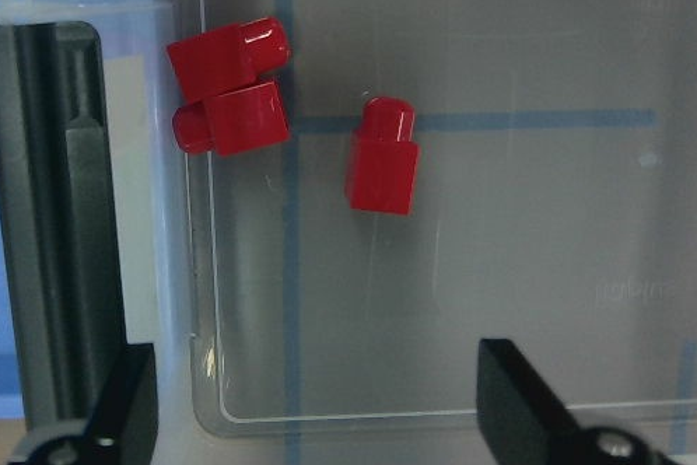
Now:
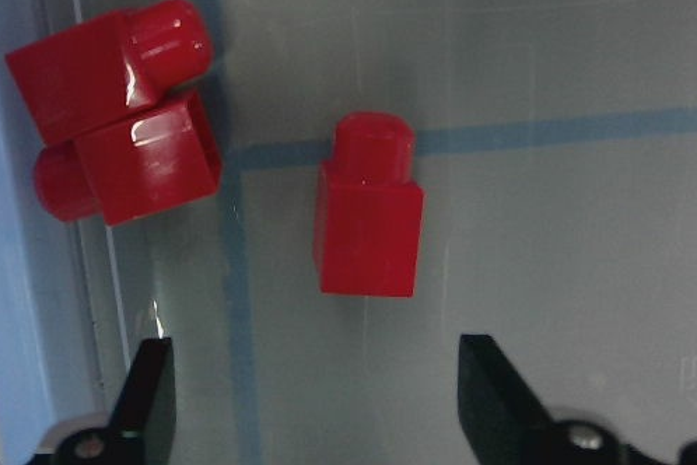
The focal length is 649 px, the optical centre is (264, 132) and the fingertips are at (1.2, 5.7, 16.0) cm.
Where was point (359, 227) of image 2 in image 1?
[376, 166]
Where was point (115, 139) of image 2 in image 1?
[229, 101]
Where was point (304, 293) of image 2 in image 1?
[336, 216]
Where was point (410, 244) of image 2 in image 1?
[409, 179]
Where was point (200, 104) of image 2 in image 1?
[280, 85]
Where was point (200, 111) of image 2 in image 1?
[280, 89]
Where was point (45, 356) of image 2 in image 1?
[168, 248]
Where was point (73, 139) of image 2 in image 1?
[202, 100]
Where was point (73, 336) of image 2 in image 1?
[181, 237]
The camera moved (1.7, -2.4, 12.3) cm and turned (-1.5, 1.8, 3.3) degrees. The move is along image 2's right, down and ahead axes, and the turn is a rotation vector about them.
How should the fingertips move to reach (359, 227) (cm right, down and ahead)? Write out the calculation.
Same point in image 1: (376, 166)
Lens distortion: small
Corrected for the turn = (376, 166) rotated by (1.5, -1.8, -3.3) degrees = (356, 143)
Disparity in y = 143 - 227 = -84 px
Pixels from centre = 143 - 132 = 11 px
Depth = (focal length · move down - pixels from centre · move ahead) / disparity = (649 · (-2.4) - 11 · 12.3) / (-84) = (-1557.6 - 135.3) / (-84) = -1692.9 / (-84) = 20.2 cm
Right of the camera = (x - centre x) · depth / focal length = (359 - 264) · 20.2 / 649 = 3.0 cm
Down from the camera = (y - centre y) · depth / focal length = (227 - 132) · 20.2 / 649 = 3.0 cm
From the fingertips = (right, down, depth) - fingertips = (3.0, 3.0, 20.2) - (1.2, 5.7, 16.0) = (1.8, -2.7, 4.2) cm
Between the fingers? no
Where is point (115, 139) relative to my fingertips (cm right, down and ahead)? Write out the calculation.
Same point in image 1: (229, 101)
Lens distortion: small
Corrected for the turn = (229, 101) rotated by (1.5, -1.8, -3.3) degrees = (206, 87)
Disparity in x = 206 - 115 = 91 px
Pixels from centre = 206 - 264 = -58 px
Depth = (focal length · move right - pixels from centre · move ahead) / disparity = (649 · 1.7 - (-58) · 12.3) / 91 = (1103.3 - (-713.4)) / 91 = 1816.7 / 91 = 20.0 cm
Right of the camera = (x - centre x) · depth / focal length = (115 - 264) · 20.0 / 649 = -4.6 cm
Down from the camera = (y - centre y) · depth / focal length = (139 - 132) · 20.0 / 649 = 0.2 cm
From the fingertips = (right, down, depth) - fingertips = (-4.6, 0.2, 20.0) - (1.2, 5.7, 16.0) = (-5.8, -5.5, 4.0) cm
Between the fingers? no
